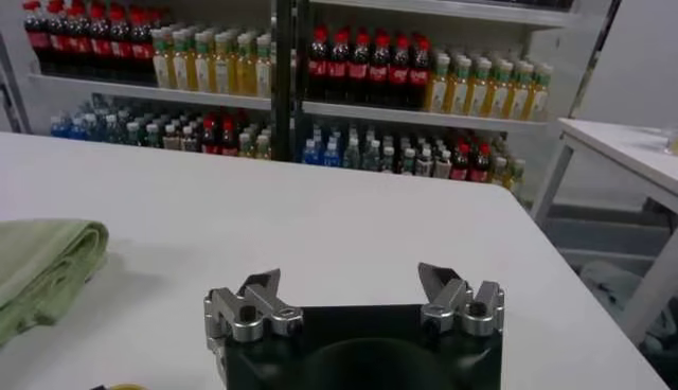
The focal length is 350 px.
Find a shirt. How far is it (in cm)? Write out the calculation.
Pixel: (42, 260)
Edge pixels: (54, 218), (54, 323)
Size in pixels = 323 - 218 = 105 px
Actual size ≈ 9.3 cm
Depth = focal length × actual size / size in pixels = 350 × 9.3 / 105 = 31.0 cm
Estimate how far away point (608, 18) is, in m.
1.037
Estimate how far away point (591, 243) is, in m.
1.933
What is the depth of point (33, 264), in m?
0.286
